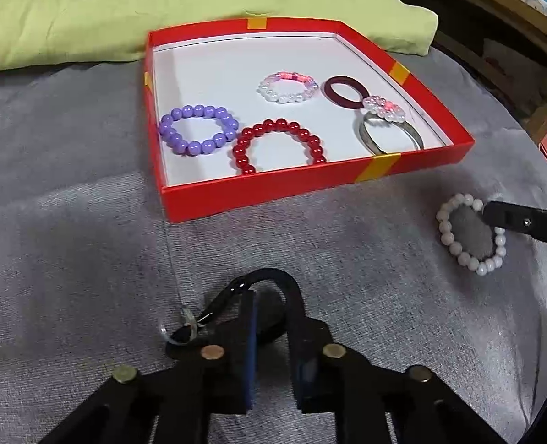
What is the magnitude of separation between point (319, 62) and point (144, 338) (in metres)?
0.31

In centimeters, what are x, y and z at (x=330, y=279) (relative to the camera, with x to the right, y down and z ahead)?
(3.1, 3.1, 14.6)

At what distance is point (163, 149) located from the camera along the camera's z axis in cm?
17.8

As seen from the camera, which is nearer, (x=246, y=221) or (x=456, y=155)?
(x=246, y=221)

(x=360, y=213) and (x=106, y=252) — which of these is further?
(x=360, y=213)

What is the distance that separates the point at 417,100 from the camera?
0.841 ft

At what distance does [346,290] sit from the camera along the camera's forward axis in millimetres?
143

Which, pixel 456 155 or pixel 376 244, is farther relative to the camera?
pixel 456 155

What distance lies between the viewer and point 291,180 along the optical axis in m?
0.16

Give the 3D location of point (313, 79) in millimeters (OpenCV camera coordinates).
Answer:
(41, -143, 254)

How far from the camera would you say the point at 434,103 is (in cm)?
23.8

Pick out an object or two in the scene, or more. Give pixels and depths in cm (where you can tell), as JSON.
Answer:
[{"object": "metal bangle", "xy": [389, 134]}, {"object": "red box", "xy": [313, 182], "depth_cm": 16.9}, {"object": "dark ring", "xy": [343, 90]}, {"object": "long green cushion", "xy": [129, 17], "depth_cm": 22.8}]

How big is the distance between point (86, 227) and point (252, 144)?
0.408ft

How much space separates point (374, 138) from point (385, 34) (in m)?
0.29

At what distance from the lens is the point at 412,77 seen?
25.2cm

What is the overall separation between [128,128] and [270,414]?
0.732 feet

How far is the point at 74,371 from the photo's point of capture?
0.10m

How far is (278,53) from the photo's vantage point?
283mm
